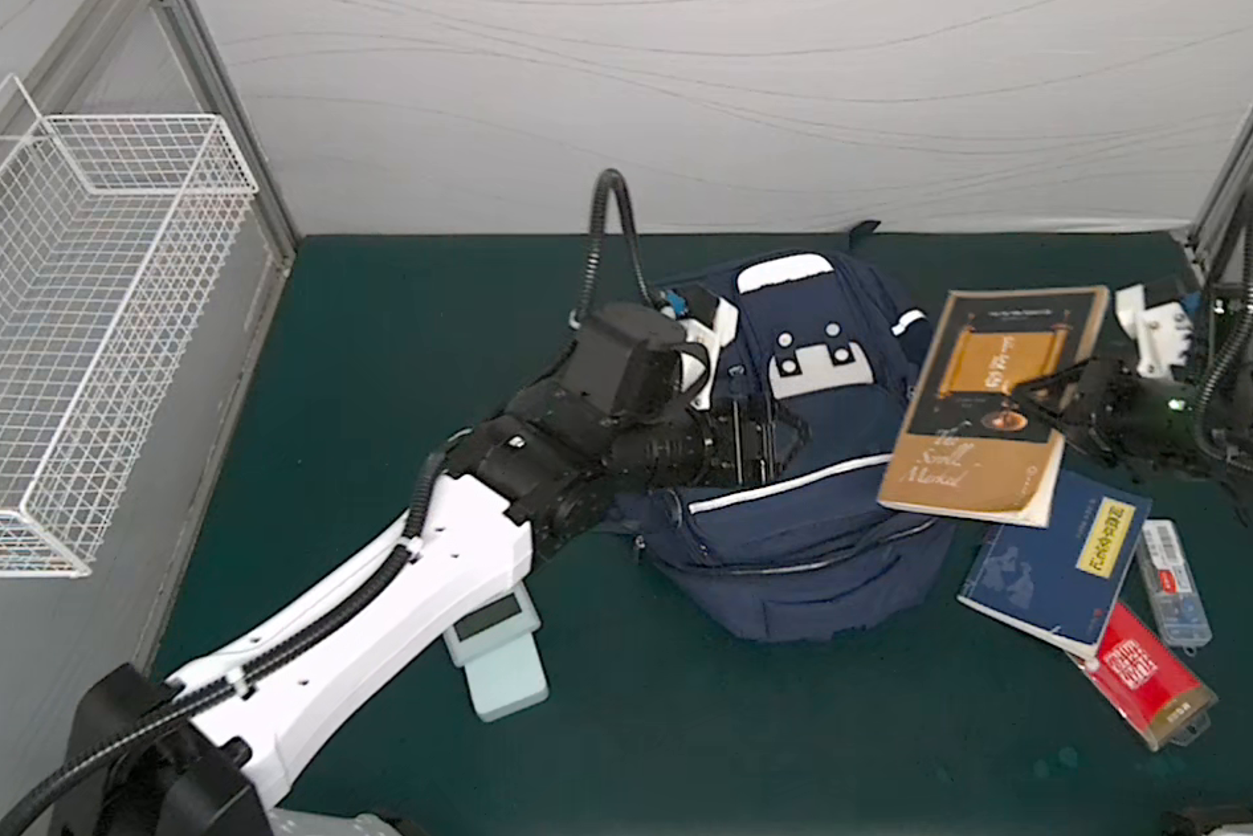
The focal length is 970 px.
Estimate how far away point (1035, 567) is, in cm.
93.9
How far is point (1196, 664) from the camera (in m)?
0.89
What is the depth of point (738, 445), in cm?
67.1
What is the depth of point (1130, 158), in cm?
118.5
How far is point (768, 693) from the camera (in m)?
0.88
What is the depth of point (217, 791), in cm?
39.7
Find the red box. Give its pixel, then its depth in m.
(1150, 685), 0.872 m
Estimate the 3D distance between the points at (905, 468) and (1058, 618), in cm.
23.4
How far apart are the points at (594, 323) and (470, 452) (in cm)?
10.7
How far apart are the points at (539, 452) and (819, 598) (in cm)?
39.8
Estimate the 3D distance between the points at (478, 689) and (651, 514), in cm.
22.3
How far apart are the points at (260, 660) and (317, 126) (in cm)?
83.7
